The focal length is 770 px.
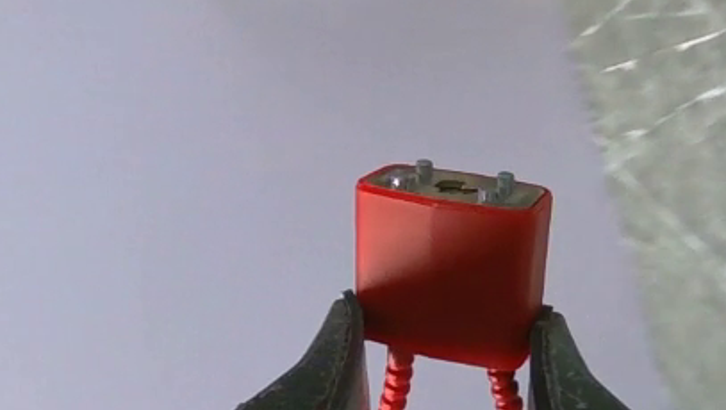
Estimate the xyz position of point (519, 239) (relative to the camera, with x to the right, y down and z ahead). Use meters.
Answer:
(0.026, 0.006, 0.126)

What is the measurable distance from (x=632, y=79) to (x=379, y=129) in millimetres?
221

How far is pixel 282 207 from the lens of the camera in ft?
2.183

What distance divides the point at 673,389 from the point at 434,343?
657 mm

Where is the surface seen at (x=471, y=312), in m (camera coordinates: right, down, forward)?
(0.019, 0.019, 0.132)

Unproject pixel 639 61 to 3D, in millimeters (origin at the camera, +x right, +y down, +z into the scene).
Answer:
(227, -118, 609)

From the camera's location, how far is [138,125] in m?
0.643

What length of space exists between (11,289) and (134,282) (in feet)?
0.272

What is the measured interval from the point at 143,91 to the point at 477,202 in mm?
555

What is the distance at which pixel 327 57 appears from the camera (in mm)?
675

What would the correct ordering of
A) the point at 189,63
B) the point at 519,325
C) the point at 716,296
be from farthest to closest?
the point at 189,63 → the point at 716,296 → the point at 519,325

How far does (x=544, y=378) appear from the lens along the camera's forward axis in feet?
0.326

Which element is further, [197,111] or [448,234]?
[197,111]

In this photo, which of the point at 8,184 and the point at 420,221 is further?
the point at 8,184

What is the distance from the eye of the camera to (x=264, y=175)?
26.08 inches

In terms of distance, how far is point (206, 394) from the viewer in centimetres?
64.9

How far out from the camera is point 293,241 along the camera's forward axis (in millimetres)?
667

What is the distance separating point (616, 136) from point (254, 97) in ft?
1.037

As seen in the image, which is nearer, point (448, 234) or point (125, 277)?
point (448, 234)

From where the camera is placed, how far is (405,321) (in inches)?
5.22

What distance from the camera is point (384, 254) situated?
136 millimetres

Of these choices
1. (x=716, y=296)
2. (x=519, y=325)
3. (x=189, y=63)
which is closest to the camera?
(x=519, y=325)

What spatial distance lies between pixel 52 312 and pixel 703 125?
51.1 cm
